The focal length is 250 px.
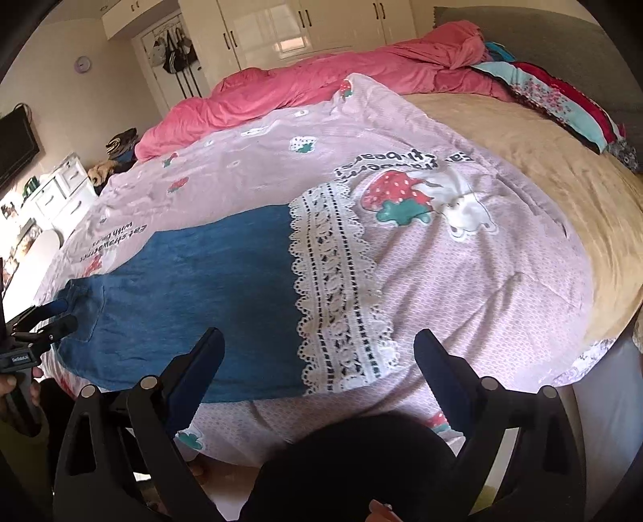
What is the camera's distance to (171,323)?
19.9 cm

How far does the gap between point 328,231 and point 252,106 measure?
29.87 inches

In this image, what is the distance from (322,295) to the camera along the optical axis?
187mm

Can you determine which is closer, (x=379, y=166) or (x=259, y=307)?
(x=259, y=307)

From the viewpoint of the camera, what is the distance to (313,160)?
38.0cm

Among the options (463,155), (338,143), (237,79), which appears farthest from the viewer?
(237,79)

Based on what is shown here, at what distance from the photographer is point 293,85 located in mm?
680

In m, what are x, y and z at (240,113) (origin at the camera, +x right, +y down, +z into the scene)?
(-0.274, -0.532, 0.715)

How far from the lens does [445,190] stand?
25.2 cm

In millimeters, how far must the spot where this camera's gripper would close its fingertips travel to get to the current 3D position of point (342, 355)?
35

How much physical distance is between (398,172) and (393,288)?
7.22 inches

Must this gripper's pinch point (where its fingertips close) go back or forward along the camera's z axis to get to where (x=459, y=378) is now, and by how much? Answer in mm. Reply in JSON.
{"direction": "back", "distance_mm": 60}

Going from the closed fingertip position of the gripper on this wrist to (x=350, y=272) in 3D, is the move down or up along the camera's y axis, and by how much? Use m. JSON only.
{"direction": "up", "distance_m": 0.031}

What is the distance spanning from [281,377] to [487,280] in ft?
0.58

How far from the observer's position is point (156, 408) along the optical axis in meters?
0.05

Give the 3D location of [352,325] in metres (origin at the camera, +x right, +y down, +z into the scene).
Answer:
(0.022, 0.040, 0.159)

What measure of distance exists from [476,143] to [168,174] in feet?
2.35

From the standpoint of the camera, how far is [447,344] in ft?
0.49

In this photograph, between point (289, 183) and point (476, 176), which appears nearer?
point (476, 176)

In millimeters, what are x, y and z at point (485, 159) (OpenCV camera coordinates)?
(251, -159, 285)

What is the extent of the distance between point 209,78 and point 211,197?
263.2cm

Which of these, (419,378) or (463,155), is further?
(463,155)

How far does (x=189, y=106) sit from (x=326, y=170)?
0.75m

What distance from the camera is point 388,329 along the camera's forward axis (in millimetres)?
152

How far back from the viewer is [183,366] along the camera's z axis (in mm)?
76

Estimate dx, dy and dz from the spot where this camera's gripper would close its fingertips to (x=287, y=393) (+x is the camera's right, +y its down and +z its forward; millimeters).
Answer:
(-23, 51, 20)

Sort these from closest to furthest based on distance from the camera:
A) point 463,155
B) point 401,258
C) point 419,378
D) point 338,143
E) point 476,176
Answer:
point 419,378
point 401,258
point 476,176
point 463,155
point 338,143
